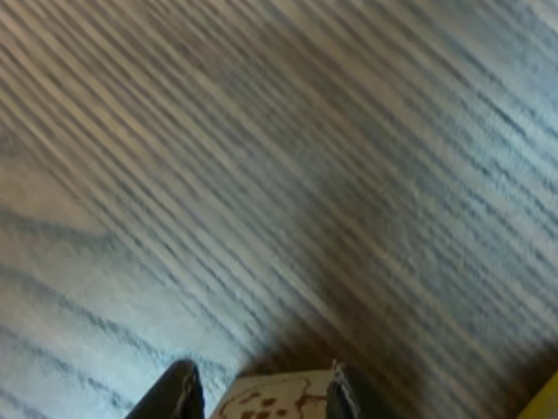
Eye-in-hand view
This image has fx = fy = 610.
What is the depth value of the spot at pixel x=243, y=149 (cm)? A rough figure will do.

13

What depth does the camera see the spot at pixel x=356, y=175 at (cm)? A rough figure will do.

12

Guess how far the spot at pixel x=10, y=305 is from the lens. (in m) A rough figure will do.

0.14

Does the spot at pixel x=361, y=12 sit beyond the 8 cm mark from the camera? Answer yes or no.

Yes

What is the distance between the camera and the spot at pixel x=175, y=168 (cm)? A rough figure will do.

13

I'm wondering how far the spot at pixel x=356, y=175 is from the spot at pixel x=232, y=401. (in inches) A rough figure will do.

2

